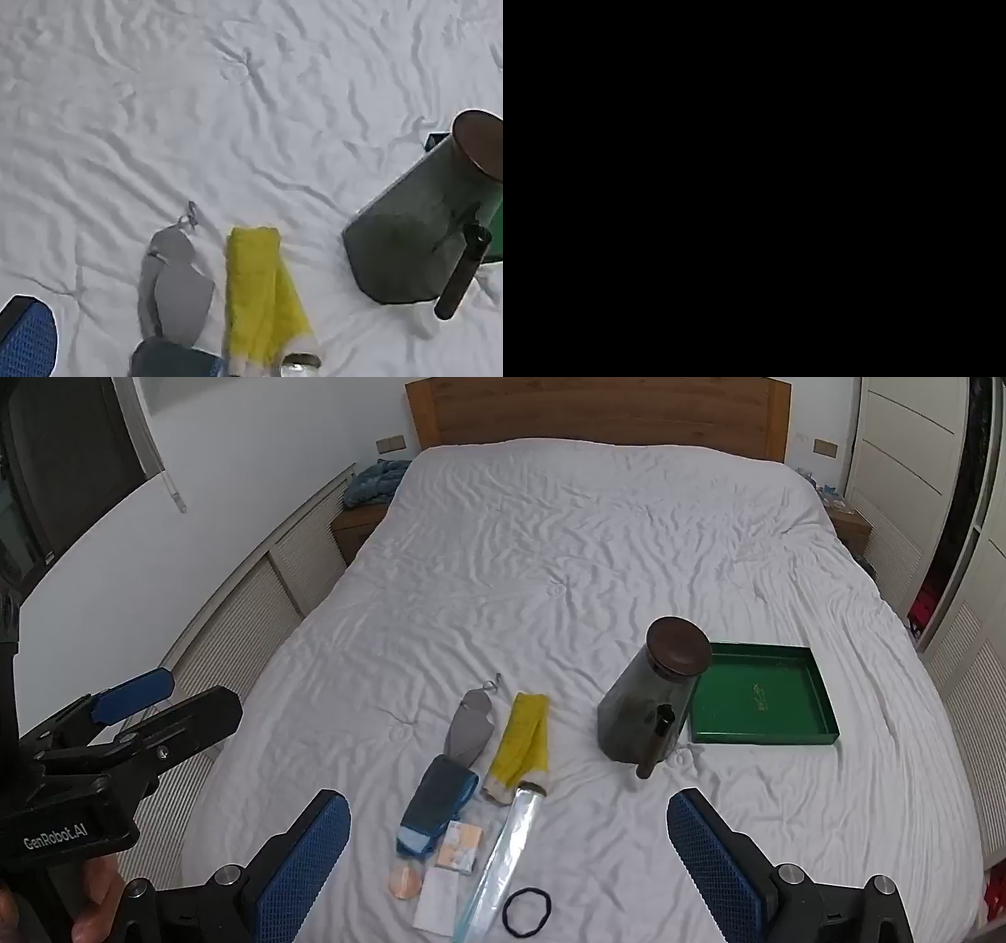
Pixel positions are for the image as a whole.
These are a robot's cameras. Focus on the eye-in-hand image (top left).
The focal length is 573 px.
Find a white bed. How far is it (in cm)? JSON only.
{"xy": [196, 37], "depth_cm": 95.3}
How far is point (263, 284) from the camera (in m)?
0.629
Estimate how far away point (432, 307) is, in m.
0.654
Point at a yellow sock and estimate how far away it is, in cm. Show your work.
Location: (258, 298)
Opposite edges: (226, 308), (303, 309)
Size in pixels = √((303 − 226)² + (309 − 308)²) = 77 px
Real size ≈ 8.5 cm
Distance = focal length × real size / size in pixels = 573 × 8.5 / 77 = 63.3 cm
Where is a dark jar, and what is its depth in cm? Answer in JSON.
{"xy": [431, 225], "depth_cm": 59.2}
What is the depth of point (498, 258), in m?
0.699
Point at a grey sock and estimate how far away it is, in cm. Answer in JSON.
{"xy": [180, 285], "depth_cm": 61.0}
